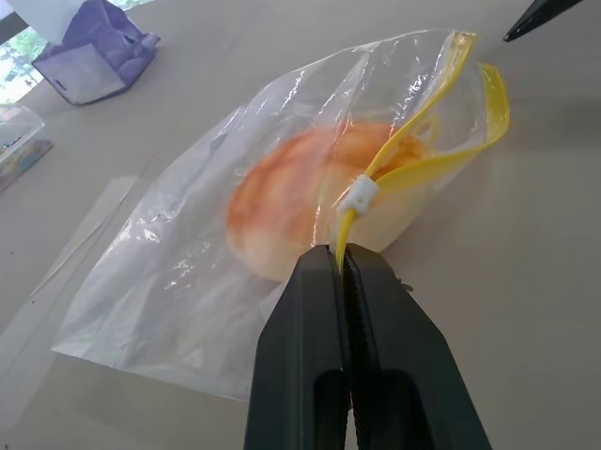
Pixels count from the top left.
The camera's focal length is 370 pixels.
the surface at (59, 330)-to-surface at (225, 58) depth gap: 6.9 inches.
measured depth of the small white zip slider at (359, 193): 3.5 inches.
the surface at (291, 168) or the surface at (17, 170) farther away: The surface at (17, 170).
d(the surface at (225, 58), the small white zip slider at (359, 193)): 13.8 inches.
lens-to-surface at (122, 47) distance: 16.3 inches.
